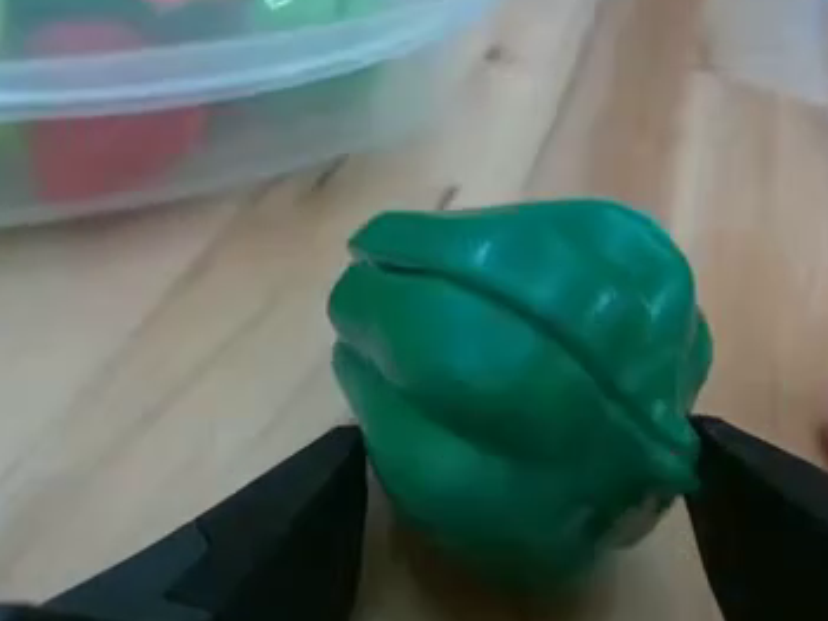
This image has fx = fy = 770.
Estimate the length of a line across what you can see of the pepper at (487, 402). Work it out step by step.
Actual span ≈ 4.4 cm
Endpoints: (352, 412), (700, 388)
Span in the image = sqrt((700 - 352)^2 + (412 - 388)^2) = 349 px
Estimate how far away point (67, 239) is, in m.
0.144
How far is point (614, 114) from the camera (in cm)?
21.0
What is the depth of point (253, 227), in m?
0.154
